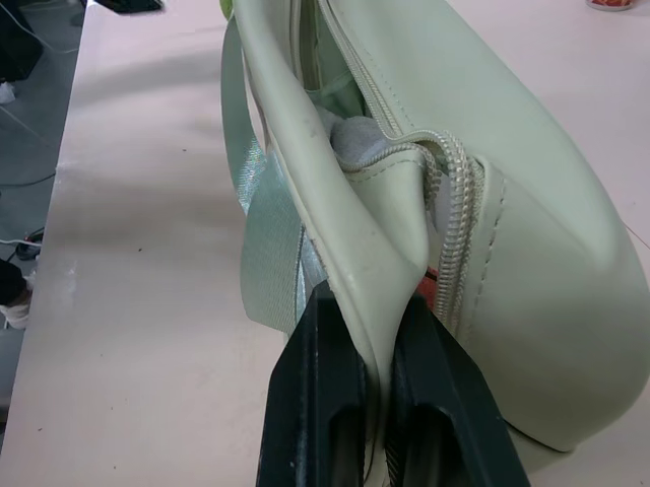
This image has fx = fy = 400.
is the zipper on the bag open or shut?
the zipper is open.

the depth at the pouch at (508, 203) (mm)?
approximately 76 millimeters

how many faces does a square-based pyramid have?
a square-based pyramid has five faces.

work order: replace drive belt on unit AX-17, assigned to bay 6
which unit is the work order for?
the work order is for unit AX-17.

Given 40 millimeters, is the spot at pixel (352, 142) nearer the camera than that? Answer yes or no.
no

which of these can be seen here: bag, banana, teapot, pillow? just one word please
bag

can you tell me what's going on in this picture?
a dark gripper is pinching the edge of a pale green bag with a zipper, which sits on a light-colored table.

